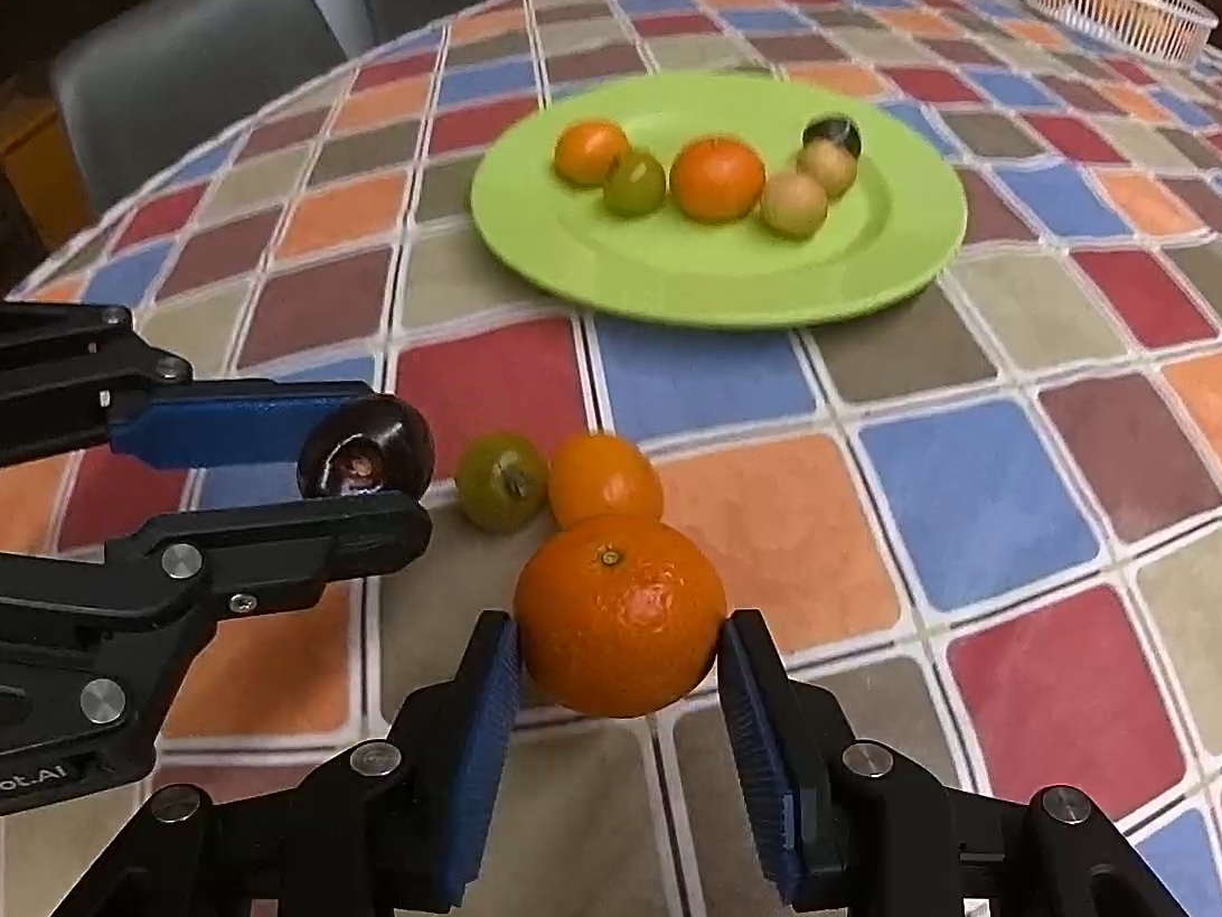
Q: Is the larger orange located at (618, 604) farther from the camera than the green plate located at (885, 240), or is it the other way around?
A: The green plate.
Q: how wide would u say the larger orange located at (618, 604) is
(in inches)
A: About 1.4 in.
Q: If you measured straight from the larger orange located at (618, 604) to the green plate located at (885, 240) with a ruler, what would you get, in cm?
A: About 21.2 cm.
